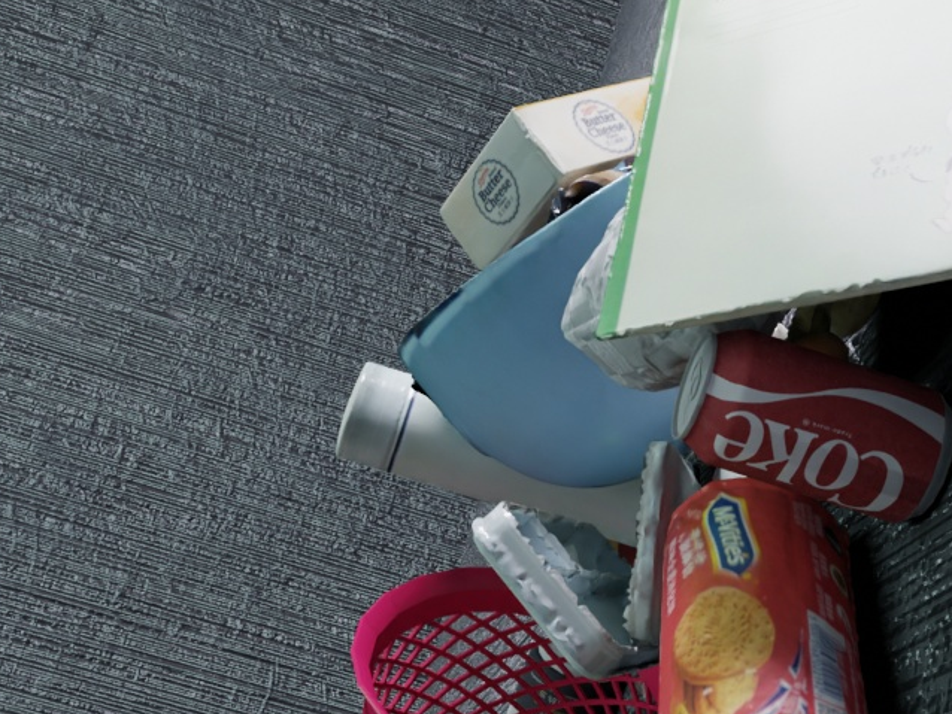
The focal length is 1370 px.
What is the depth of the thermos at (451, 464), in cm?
89.7
